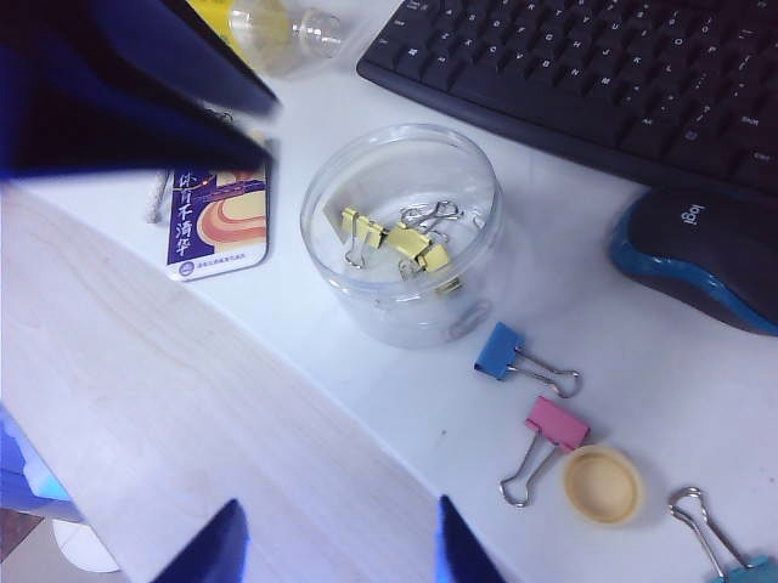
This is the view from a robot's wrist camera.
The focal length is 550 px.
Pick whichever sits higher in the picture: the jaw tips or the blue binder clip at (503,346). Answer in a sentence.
In the picture, the blue binder clip at (503,346) appears higher than the jaw tips.
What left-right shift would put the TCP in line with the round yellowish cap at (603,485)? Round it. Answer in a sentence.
Measured sideways from the fingers, the position of the round yellowish cap at (603,485) is 10 cm to the right.
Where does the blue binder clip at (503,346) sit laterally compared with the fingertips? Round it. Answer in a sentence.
The left-right offset of the blue binder clip at (503,346) with respect to the end effector is 6 cm to the right.
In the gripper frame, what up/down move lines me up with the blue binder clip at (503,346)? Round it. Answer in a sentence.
In gripper coordinates, the vertical correction needed to align with the blue binder clip at (503,346) is 9 cm down.
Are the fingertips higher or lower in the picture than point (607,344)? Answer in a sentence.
In the picture, the fingertips appear lower than point (607,344).
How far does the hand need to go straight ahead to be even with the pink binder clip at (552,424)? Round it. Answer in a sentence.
Measured along the approach axis, the fingertips are short of the pink binder clip at (552,424) by 12 cm.
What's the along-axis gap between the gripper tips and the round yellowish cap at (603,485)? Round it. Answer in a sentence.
For the fingertips to be even with the round yellowish cap at (603,485), the arm must advance 10 cm.
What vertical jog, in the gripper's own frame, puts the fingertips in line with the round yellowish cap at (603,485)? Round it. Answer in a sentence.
The up/down move of the end effector in its own frame that lines it up with the round yellowish cap at (603,485) is 12 cm down.
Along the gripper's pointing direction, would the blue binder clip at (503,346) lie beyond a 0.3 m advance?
No.
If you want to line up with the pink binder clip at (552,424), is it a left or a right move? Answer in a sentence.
With respect to the fingers, the pink binder clip at (552,424) is located on the right.
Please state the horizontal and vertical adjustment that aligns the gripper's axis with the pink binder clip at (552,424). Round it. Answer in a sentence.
In gripper coordinates, pointing the fingers straight at the pink binder clip at (552,424) calls for a shift of 8 cm to the right and 10 cm down.
